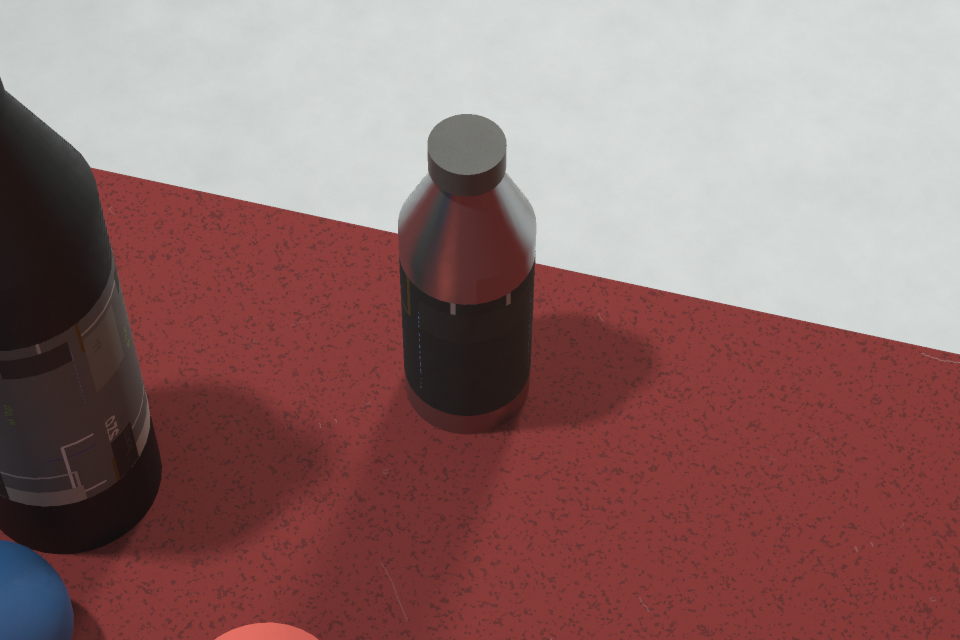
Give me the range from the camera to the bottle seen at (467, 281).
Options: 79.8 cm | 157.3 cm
79.8 cm
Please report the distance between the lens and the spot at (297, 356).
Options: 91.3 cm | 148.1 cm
91.3 cm
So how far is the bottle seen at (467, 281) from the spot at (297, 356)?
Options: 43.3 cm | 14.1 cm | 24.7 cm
14.1 cm
